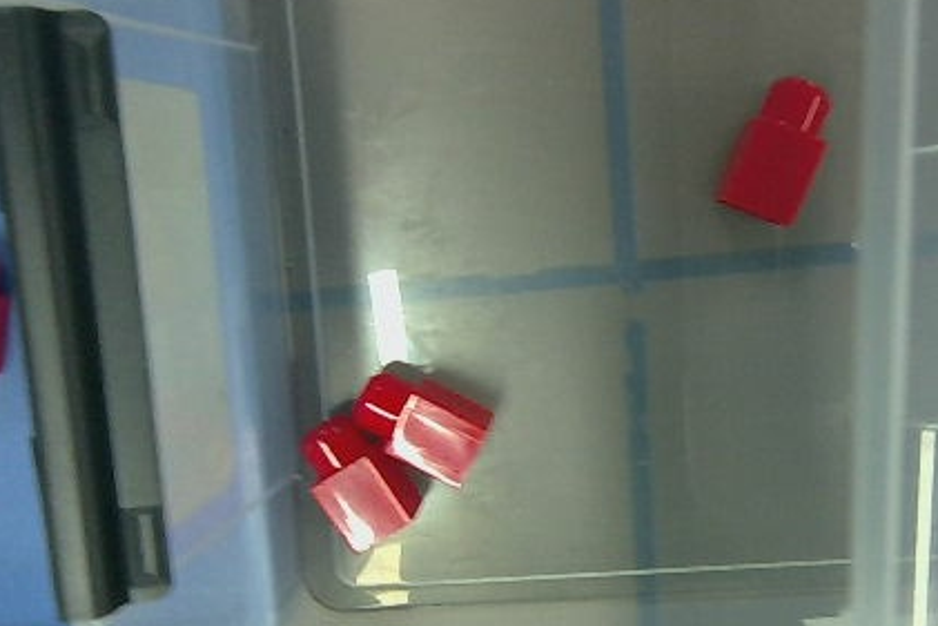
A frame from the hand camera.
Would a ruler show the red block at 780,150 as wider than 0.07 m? no
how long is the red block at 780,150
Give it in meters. about 0.058 m
